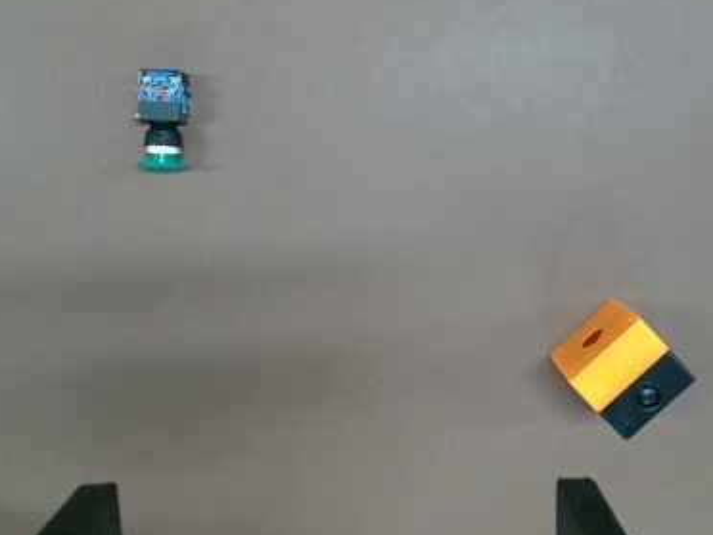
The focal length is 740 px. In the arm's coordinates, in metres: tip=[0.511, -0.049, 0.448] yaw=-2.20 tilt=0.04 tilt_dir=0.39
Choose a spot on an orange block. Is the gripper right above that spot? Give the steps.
Orange block: at (616, 346)
Going straight down, the gripper lands at: (388, 242)
Offset right in the picture ≈ 0.171 m
Offset up in the picture ≈ -0.071 m
Picture right, in the arm's axes = (cos(yaw), sin(yaw)) = (cos(-2.20), sin(-2.20)) = (-0.589, -0.808)
Picture up, in the arm's axes = (-sin(yaw), cos(yaw)) = (0.808, -0.589)
Move = offset right · picture right + offset up · picture up = 0.171 · (-0.589, -0.808) + (-0.071) · (0.808, -0.589) = (-0.158, -0.096) m
New position = tip + move = (0.511, -0.049) + (-0.158, -0.096) = (0.353, -0.145) m
Distance to move = √((-0.158)² + (-0.096)²) = 0.185 m
Lined up (within 0.02 m)? 0.185 ≥ 0.02, so no
